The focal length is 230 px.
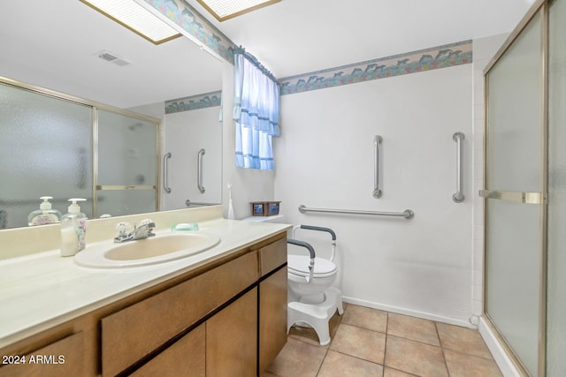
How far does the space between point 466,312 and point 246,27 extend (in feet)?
8.76

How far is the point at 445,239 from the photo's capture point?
1.84 m

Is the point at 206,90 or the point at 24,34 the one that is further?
the point at 206,90

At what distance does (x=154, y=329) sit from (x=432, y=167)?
2044 millimetres

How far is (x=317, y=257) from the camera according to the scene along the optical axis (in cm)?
223

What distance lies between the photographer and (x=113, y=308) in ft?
1.88

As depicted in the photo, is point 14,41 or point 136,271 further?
point 14,41

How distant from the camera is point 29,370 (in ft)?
1.41

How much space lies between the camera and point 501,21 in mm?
1588

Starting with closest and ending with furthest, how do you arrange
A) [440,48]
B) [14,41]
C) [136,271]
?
[136,271] < [14,41] < [440,48]

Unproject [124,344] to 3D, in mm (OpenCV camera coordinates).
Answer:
(-397, 391, 586)

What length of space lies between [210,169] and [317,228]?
98cm

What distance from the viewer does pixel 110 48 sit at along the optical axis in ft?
3.65

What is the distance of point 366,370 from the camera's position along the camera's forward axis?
139 centimetres

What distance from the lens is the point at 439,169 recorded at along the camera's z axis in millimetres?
1845

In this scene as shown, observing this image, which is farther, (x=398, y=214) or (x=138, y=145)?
(x=398, y=214)

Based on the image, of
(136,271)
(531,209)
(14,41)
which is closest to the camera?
(136,271)

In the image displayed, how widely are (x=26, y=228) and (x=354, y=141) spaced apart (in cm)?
209

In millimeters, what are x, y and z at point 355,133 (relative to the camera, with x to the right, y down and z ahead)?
(647, -492, 2105)

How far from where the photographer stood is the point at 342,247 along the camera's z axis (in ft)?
7.14

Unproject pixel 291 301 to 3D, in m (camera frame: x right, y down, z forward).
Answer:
(0.07, 0.89, 1.85)

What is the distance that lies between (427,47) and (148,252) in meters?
2.39

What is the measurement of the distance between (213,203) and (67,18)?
1.16 meters
